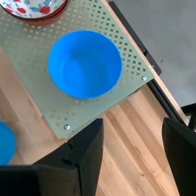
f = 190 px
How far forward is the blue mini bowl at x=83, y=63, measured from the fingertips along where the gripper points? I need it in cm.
25.1 centimetres
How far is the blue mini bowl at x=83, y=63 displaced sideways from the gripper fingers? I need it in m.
left 0.073 metres
